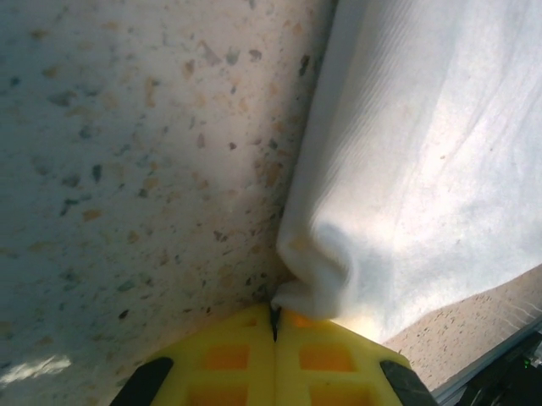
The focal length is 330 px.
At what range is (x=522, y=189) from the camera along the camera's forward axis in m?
0.162

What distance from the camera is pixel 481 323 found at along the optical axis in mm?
248

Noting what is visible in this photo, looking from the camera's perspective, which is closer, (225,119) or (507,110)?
(225,119)

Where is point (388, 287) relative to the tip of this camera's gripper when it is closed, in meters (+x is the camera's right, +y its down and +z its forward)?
(0.042, -0.003, 0.027)

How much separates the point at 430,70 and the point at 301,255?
6.0cm

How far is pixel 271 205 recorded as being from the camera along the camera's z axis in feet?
0.263

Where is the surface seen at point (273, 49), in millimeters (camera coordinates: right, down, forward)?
(0, -30, 64)

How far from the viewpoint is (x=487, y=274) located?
0.176 metres

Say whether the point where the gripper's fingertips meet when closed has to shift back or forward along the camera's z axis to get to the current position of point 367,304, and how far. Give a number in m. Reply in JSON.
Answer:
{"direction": "forward", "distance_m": 0.018}

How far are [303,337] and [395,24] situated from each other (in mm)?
70

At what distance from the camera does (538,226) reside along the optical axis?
0.645ft

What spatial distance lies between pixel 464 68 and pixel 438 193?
0.043m

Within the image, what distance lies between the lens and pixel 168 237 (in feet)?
0.222

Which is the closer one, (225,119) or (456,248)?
(225,119)

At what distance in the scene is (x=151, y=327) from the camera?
0.074 m

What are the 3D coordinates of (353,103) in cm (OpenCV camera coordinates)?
(1.8, -2.2, 7.2)

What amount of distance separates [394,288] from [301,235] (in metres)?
0.065

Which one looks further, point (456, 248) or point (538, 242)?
point (538, 242)

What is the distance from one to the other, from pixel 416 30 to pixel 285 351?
77mm

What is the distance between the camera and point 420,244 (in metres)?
0.126

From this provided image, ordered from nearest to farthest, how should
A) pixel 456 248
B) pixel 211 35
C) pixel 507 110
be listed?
1. pixel 211 35
2. pixel 507 110
3. pixel 456 248

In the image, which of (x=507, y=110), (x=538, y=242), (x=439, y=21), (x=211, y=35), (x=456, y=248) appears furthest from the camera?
(x=538, y=242)

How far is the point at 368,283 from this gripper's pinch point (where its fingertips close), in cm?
3.5

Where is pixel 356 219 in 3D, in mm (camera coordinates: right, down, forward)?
(24, 5, 90)

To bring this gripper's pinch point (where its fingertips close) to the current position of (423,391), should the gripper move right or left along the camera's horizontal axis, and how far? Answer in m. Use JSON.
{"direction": "right", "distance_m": 0.024}

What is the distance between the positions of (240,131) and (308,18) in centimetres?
2.7

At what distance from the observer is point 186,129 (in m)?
0.061
